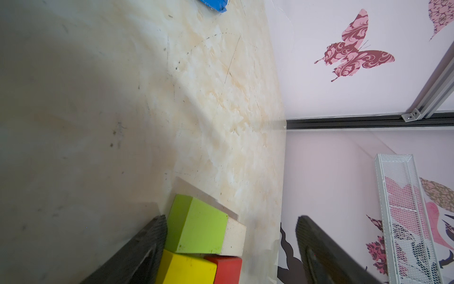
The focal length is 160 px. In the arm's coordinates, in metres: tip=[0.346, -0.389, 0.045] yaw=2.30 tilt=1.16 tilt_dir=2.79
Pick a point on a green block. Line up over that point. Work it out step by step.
Green block: at (196, 222)
Going straight down, the gripper lands at: (198, 217)
Offset right in the image ≈ -0.002 m
Offset up in the image ≈ -0.002 m
Image right, in the arm's axes = (cos(yaw), sin(yaw)) = (cos(2.30), sin(2.30)) = (-0.666, 0.746)
Image up, in the arm's axes = (-sin(yaw), cos(yaw)) = (-0.746, -0.666)
Move = offset right × image right + offset up × image up = -0.002 × (-0.666, 0.746) + (-0.002) × (-0.746, -0.666) = (0.003, 0.000) m
Target = tip + move = (0.346, -0.389) + (0.003, 0.000) = (0.349, -0.389) m
Length of the move = √(0.003² + 0.000²) = 0.003 m
Lined up before moving (within 0.02 m)? 0.003 < 0.02, so yes
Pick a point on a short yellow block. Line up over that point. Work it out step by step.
Short yellow block: at (182, 269)
Going straight down, the gripper lands at: (198, 217)
Offset right in the image ≈ -0.015 m
Offset up in the image ≈ -0.021 m
Image right, in the arm's axes = (cos(yaw), sin(yaw)) = (cos(2.30), sin(2.30)) = (-0.666, 0.746)
Image up, in the arm's axes = (-sin(yaw), cos(yaw)) = (-0.746, -0.666)
Move = offset right × image right + offset up × image up = -0.015 × (-0.666, 0.746) + (-0.021) × (-0.746, -0.666) = (0.026, 0.003) m
Target = tip + move = (0.346, -0.389) + (0.026, 0.003) = (0.372, -0.386) m
Length of the move = √(0.026² + 0.003²) = 0.026 m
Lined up before moving (within 0.02 m)? 0.026 ≥ 0.02, so no
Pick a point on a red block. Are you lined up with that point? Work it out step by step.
Red block: at (229, 263)
Going straight down, the gripper lands at: (198, 217)
Offset right in the image ≈ 0.044 m
Offset up in the image ≈ -0.059 m
Image right, in the arm's axes = (cos(yaw), sin(yaw)) = (cos(2.30), sin(2.30)) = (-0.666, 0.746)
Image up, in the arm's axes = (-sin(yaw), cos(yaw)) = (-0.746, -0.666)
Move = offset right × image right + offset up × image up = 0.044 × (-0.666, 0.746) + (-0.059) × (-0.746, -0.666) = (0.015, 0.072) m
Target = tip + move = (0.346, -0.389) + (0.015, 0.072) = (0.361, -0.317) m
Length of the move = √(0.015² + 0.072²) = 0.074 m
Lined up (within 0.02 m)? 0.074 ≥ 0.02, so no
